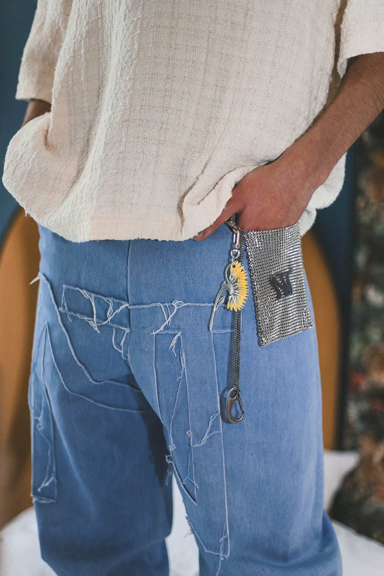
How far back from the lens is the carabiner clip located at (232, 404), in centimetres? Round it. 81 centimetres.
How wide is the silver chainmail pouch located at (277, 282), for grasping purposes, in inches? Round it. 3 inches.
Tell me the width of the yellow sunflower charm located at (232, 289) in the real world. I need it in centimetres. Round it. 3 centimetres.
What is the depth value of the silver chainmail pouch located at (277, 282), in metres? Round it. 0.86 metres.
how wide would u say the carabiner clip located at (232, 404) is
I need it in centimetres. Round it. 2 centimetres.
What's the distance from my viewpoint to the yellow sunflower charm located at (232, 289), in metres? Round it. 0.81 metres.
